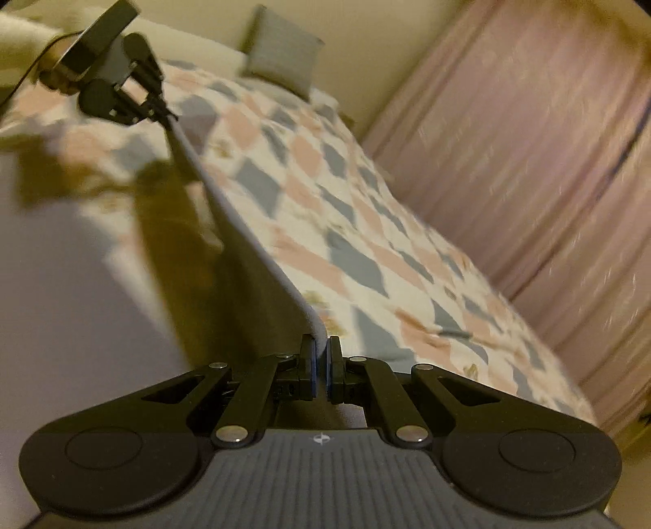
How far into the scene is the surface at (561, 293), counting from the camera (inches)? 52.4
How far off is the surface at (335, 187) from whoever took this picture (inches)? 34.8
Need the farther of the surface at (93, 176) and the surface at (496, 492) from the camera. surface at (93, 176)
